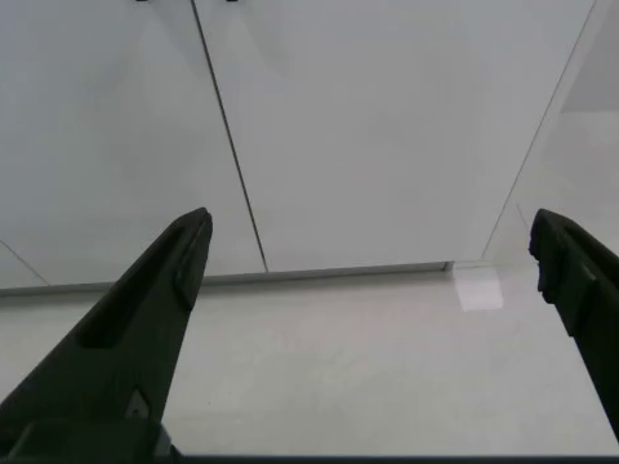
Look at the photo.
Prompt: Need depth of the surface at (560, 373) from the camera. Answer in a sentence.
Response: The surface at (560, 373) lies at roughly 26.9 inches from the camera.

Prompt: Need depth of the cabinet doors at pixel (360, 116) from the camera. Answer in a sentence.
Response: The cabinet doors at pixel (360, 116) lies at roughly 19.4 inches from the camera.

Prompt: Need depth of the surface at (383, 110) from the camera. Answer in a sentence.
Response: The surface at (383, 110) lies at roughly 19.1 inches from the camera.

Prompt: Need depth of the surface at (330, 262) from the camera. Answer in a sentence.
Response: The surface at (330, 262) lies at roughly 29.1 inches from the camera.

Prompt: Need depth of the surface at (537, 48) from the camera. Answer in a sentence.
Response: The surface at (537, 48) lies at roughly 16.6 inches from the camera.

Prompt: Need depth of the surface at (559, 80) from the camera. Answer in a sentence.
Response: The surface at (559, 80) lies at roughly 17.6 inches from the camera.

